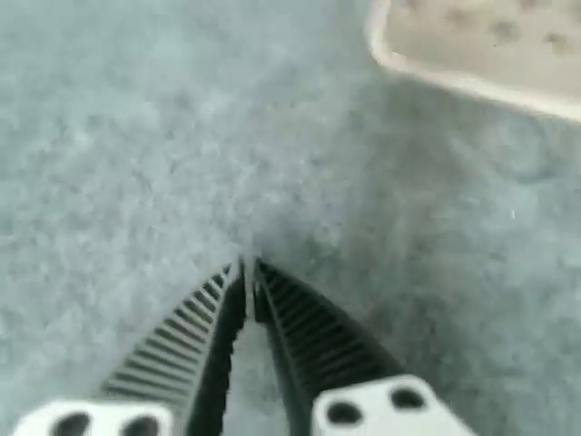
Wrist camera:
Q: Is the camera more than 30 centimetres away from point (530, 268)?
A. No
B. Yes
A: A. No
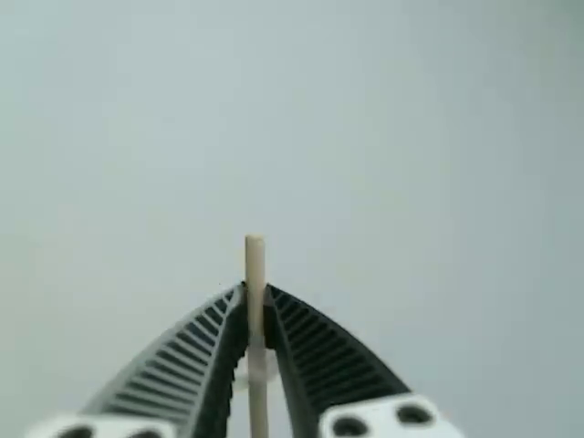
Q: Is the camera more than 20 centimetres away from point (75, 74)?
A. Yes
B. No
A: A. Yes
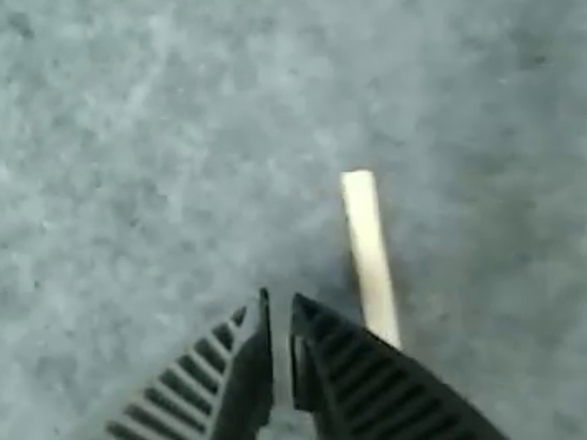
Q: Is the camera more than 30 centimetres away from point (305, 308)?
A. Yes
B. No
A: B. No
